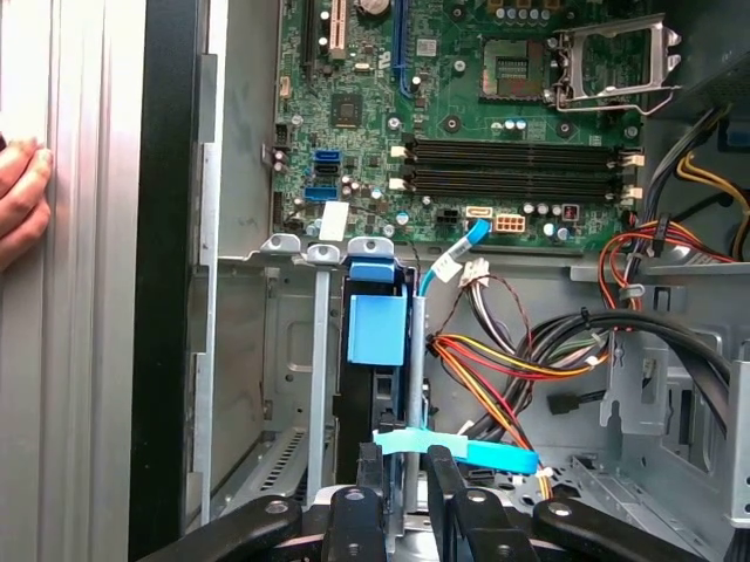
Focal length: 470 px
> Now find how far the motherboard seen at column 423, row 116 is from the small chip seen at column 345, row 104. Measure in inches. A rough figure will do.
2 inches
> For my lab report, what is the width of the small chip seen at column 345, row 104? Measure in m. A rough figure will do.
0.02 metres
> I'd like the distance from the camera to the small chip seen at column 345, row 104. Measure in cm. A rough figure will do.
31 centimetres
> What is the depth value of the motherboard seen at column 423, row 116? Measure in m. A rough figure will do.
0.31 metres
